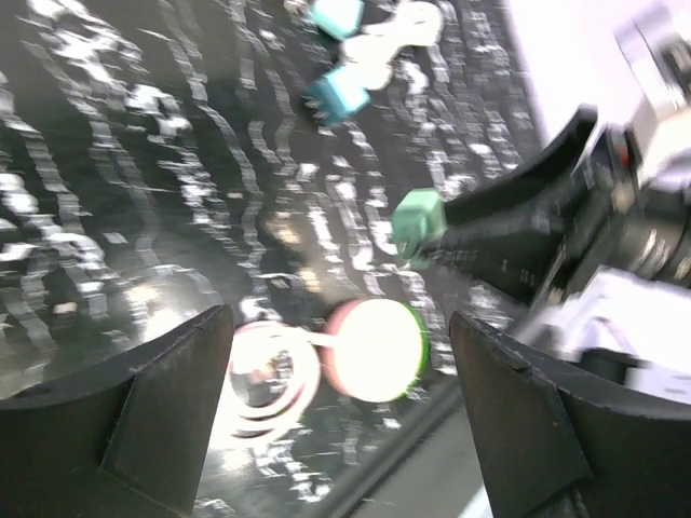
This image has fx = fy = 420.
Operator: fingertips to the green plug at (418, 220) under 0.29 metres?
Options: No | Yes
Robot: Yes
